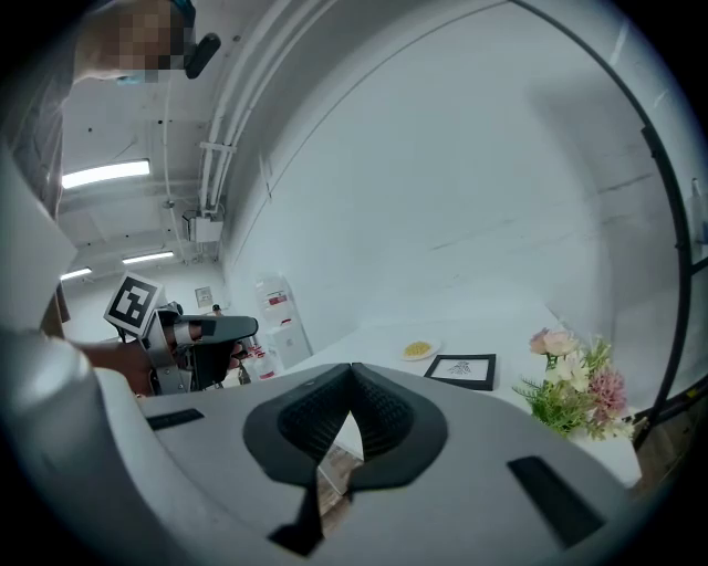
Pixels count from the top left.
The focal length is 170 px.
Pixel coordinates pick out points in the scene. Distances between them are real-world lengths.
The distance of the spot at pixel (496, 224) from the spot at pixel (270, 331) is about 1677 millimeters.
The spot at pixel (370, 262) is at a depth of 865 millimeters.
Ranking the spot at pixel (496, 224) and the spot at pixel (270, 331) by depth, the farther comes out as the spot at pixel (270, 331).
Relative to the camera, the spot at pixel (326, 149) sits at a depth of 908 millimeters.
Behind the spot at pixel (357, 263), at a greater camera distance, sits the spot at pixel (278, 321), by 496 millimeters.
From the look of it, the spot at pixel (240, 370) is 2199 millimeters from the camera.
